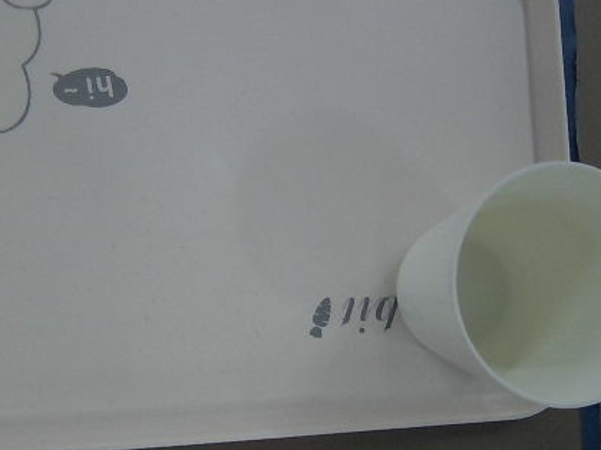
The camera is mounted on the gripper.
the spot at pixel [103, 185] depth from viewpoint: 26.8 centimetres
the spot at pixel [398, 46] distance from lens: 29.9 centimetres
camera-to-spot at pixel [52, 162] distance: 26.5 centimetres
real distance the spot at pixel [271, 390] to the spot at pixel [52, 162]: 12.6 centimetres
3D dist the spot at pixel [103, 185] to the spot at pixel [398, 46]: 14.1 centimetres
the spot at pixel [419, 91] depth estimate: 29.8 centimetres
